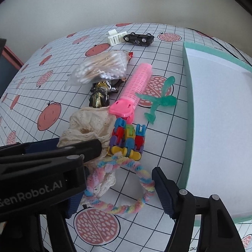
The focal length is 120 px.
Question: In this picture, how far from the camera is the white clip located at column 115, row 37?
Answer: 24.0 cm

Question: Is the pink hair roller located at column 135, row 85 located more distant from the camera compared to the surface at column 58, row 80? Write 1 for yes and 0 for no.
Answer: 0

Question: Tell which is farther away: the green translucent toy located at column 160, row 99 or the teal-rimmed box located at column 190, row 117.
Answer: The green translucent toy

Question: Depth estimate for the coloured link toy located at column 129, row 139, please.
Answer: 11.4 cm

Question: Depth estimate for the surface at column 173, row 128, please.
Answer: 14.6 cm

